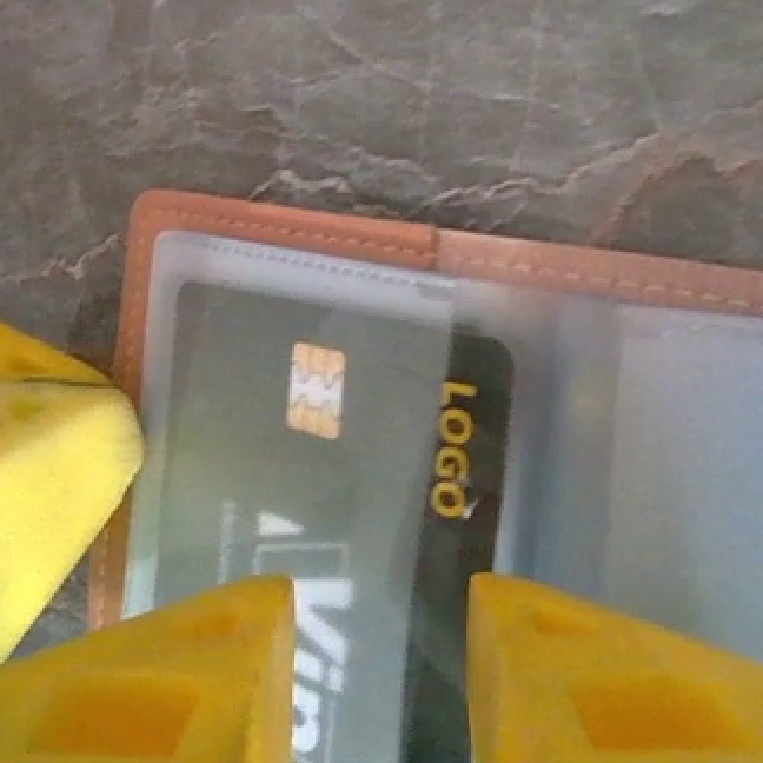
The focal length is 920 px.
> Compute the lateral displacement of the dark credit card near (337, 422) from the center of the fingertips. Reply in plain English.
The sideways correction needed to align the end effector with the dark credit card near (337, 422) is 6 mm to the left.
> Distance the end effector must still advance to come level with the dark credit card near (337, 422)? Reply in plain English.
The approach depth from the fingertips to the dark credit card near (337, 422) is about 27 mm.
